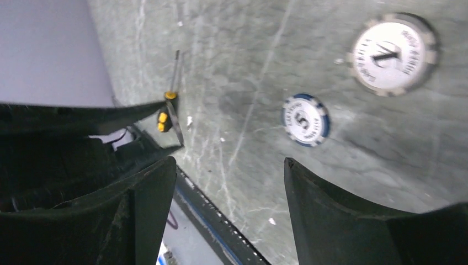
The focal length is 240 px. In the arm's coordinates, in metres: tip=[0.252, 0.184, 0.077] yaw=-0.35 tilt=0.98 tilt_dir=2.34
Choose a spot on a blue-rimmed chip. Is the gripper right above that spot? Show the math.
Blue-rimmed chip: at (304, 115)
Spot straight below the gripper: (297, 131)
Offset right in the image: about 0.004 m
Offset up in the image: about 0.015 m
Image right, in the arm's axes = (cos(yaw), sin(yaw)) = (cos(-0.35), sin(-0.35)) = (0.939, -0.343)
Image up, in the arm's axes = (-sin(yaw), cos(yaw)) = (0.343, 0.939)
Move = offset right * image right + offset up * image up = 0.004 * (0.939, -0.343) + 0.015 * (0.343, 0.939) = (0.009, 0.013) m
New position = tip + move = (0.252, 0.184) + (0.009, 0.013) = (0.261, 0.197) m
Distance to move = sqrt(0.009^2 + 0.013^2) = 0.016 m
Lined up (within 0.02 m)? 0.016 < 0.02, so yes
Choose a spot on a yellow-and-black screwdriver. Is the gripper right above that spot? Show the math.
Yellow-and-black screwdriver: at (171, 95)
Spot straight below the gripper: (297, 131)
Offset right in the image: about -0.221 m
Offset up in the image: about -0.033 m (as if seen from straight overhead; perspective puts the point's pixel above the landing spot)
Image right, in the arm's axes = (cos(yaw), sin(yaw)) = (cos(-0.35), sin(-0.35)) = (0.939, -0.343)
Image up, in the arm's axes = (-sin(yaw), cos(yaw)) = (0.343, 0.939)
Move = offset right * image right + offset up * image up = -0.221 * (0.939, -0.343) + (-0.033) * (0.343, 0.939) = (-0.219, 0.045) m
New position = tip + move = (0.252, 0.184) + (-0.219, 0.045) = (0.033, 0.229) m
Distance to move = sqrt((-0.219)^2 + 0.045^2) = 0.224 m
Lined up (within 0.02 m)? 0.224 >= 0.02, so no
